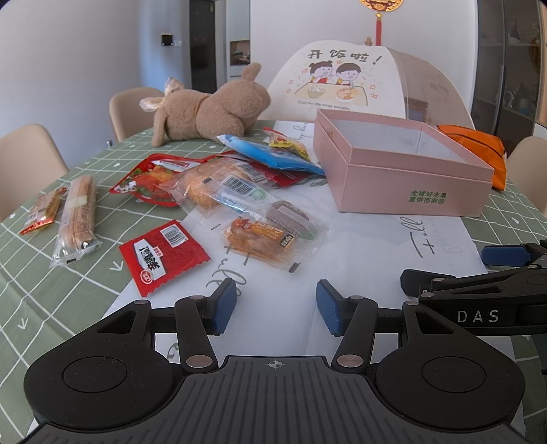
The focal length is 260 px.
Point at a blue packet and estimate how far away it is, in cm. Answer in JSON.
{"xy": [276, 157], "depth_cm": 28.2}
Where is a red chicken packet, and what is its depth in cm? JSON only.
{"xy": [156, 168], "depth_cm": 29.4}
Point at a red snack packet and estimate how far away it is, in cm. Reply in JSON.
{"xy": [156, 256], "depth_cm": 18.7}
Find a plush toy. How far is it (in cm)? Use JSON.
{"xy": [187, 114], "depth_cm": 41.5}
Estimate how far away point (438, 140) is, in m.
0.327
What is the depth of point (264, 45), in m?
1.609
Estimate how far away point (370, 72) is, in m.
0.444
